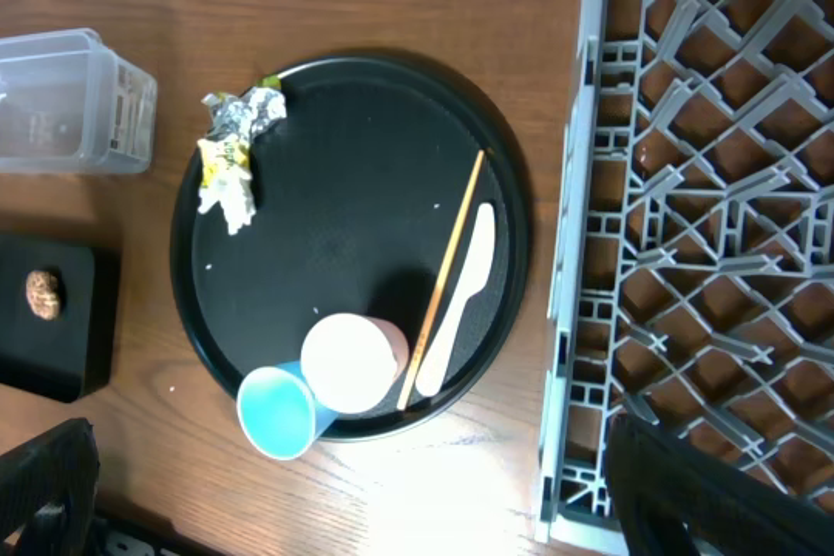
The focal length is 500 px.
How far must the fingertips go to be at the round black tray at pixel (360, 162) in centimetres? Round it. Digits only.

41

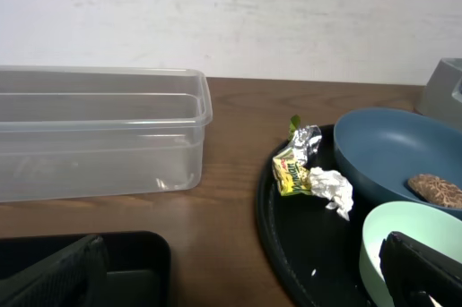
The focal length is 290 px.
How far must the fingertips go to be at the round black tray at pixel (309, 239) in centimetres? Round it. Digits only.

21

